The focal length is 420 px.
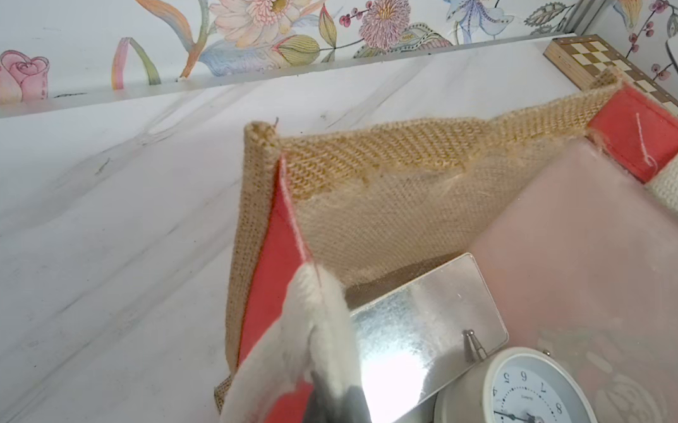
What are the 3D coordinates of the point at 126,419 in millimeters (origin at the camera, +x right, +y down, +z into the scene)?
(-138, 125, 288)

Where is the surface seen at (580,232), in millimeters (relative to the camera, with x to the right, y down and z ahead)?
(126, 10, 224)

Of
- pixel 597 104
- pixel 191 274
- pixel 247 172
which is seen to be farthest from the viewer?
pixel 191 274

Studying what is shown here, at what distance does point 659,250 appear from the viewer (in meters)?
0.198

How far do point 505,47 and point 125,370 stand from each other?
0.685 meters

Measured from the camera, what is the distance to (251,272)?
0.153 metres

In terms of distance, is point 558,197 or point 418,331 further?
point 418,331

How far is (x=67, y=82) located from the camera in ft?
1.441

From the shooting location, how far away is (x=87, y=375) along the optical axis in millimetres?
296

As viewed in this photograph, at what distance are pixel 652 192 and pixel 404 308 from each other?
5.44 inches

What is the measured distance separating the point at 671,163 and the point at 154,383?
0.323m

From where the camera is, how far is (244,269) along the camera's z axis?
0.157m

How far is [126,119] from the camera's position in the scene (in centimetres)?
42.6

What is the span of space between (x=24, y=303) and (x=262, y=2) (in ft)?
1.203

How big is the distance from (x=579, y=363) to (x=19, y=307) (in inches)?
14.49

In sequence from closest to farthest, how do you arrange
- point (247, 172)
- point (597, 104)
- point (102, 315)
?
1. point (247, 172)
2. point (597, 104)
3. point (102, 315)

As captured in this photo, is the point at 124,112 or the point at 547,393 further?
the point at 124,112

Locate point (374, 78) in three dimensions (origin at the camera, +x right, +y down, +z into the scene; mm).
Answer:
(48, -170, 562)

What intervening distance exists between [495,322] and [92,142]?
378mm

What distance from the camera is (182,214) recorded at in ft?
1.245

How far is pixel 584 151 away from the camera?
208 millimetres

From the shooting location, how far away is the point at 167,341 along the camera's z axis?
32.0 cm

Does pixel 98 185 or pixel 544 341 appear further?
pixel 98 185
